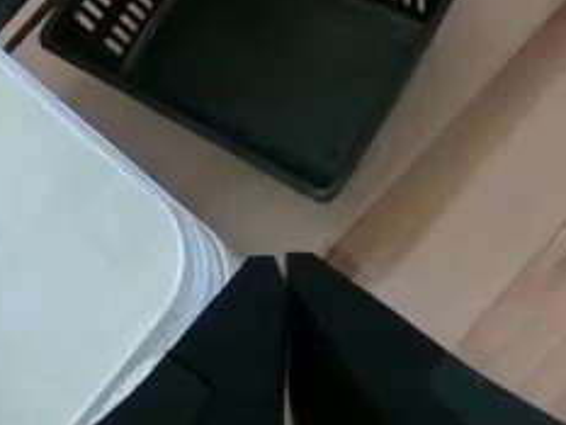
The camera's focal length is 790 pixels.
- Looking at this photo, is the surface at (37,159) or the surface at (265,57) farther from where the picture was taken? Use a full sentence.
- Comparing the surface at (265,57) and the surface at (37,159), the more distant object is the surface at (265,57).
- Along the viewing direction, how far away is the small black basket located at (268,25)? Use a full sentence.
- Seen from the camera, the small black basket located at (268,25) lies at a depth of 380 millimetres.
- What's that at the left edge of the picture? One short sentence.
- It's a stack of flat, whitish sheets or pads with rounded corners.
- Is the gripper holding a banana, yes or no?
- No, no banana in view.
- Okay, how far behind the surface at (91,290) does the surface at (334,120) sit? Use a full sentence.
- In this image, the surface at (334,120) is behind the surface at (91,290) by roughly 48 millimetres.
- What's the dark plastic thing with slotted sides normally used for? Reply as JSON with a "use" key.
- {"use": "holding and carrying small items"}
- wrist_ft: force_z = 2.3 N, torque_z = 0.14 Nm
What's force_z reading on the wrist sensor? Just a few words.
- 2.3 N
